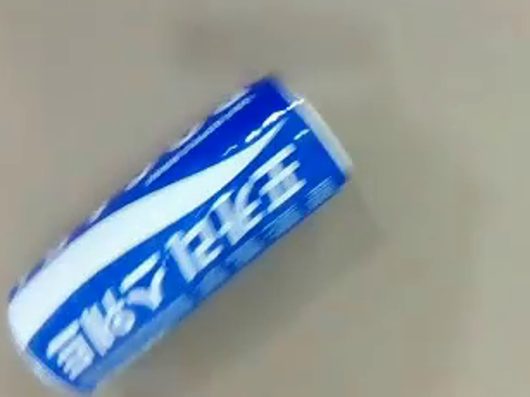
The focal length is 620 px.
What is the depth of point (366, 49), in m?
0.249
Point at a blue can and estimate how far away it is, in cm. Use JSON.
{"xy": [258, 166], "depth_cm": 20.2}
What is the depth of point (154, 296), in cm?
21.3
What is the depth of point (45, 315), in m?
0.212
